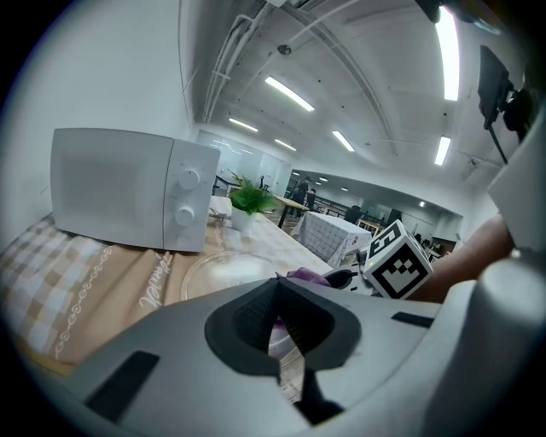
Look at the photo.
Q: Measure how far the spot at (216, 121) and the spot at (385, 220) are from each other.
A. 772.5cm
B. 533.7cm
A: A
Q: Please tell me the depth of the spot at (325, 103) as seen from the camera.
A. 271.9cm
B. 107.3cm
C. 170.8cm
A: A
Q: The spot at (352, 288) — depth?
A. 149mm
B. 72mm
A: A
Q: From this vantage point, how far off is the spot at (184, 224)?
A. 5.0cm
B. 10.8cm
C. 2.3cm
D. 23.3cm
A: D
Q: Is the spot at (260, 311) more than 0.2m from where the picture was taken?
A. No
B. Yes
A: A
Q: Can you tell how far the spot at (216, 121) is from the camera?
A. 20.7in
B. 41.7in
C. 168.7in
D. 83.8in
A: C
